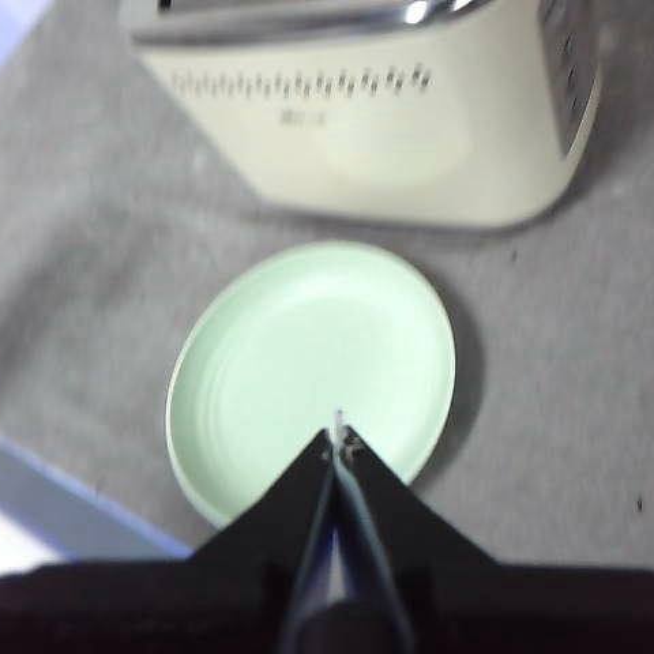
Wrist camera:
### If you covered the half of the photo that does show the toaster, which half would stay visible, right or left?
left

### Which side of the toaster do I put my fingers on to slide it farther from the gripper, right or left, in the camera view?
left

